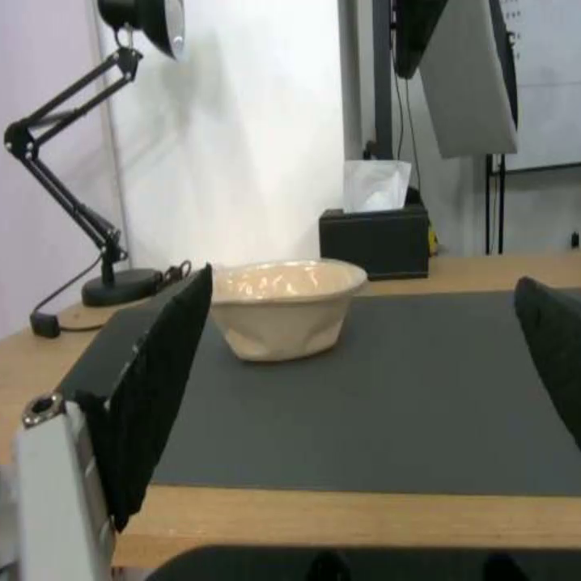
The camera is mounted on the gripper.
Need the black tissue box's length.
(a) 14.3 inches
(b) 4.1 inches
(c) 7.7 inches
(d) 2.2 inches
(c)
Which is the far one, the black tissue box or the whiteboard at pixel x=566, y=36?
(a) the whiteboard
(b) the black tissue box
(a)
Tell me how far it is between the whiteboard at pixel x=566, y=36 and the white bowl at pixel x=280, y=311.
(a) 110.8 inches
(b) 53.9 inches
(a)
